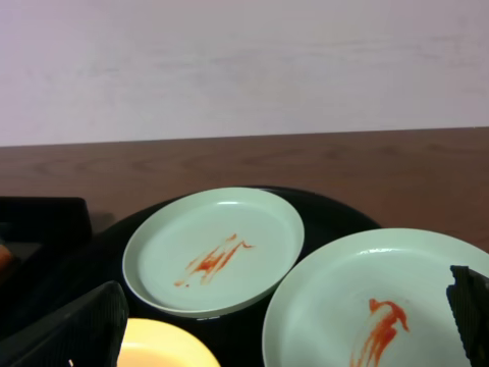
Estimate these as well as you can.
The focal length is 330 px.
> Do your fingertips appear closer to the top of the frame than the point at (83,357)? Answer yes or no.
Yes.
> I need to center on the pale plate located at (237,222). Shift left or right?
It's left for the pale plate located at (237,222).
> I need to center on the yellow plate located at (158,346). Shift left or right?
It's left for the yellow plate located at (158,346).
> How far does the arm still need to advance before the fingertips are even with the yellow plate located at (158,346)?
10.7 centimetres in the pointing direction.
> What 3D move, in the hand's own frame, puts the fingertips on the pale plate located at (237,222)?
Move 5.1 centimetres to the left, 13.6 centimetres down and 26.5 centimetres forward.
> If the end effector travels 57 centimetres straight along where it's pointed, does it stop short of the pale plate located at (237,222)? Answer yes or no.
No
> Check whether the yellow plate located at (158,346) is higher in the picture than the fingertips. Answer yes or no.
No.
